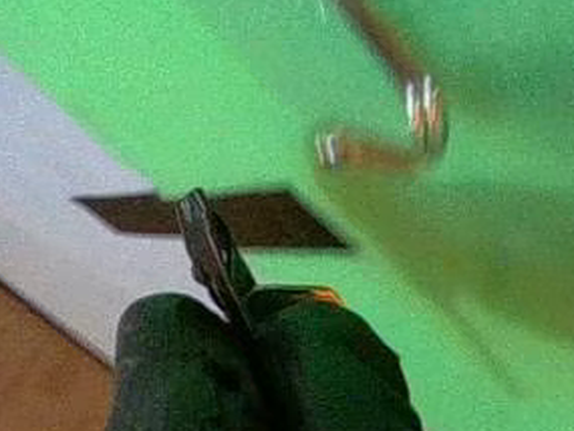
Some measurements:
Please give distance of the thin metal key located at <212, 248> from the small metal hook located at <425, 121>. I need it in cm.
About 2.8 centimetres.
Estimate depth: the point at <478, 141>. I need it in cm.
About 9.0 centimetres.
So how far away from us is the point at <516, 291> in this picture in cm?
About 11.3 centimetres.
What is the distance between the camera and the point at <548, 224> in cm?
About 9.6 centimetres.
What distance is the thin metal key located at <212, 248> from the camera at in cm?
About 9.6 centimetres.
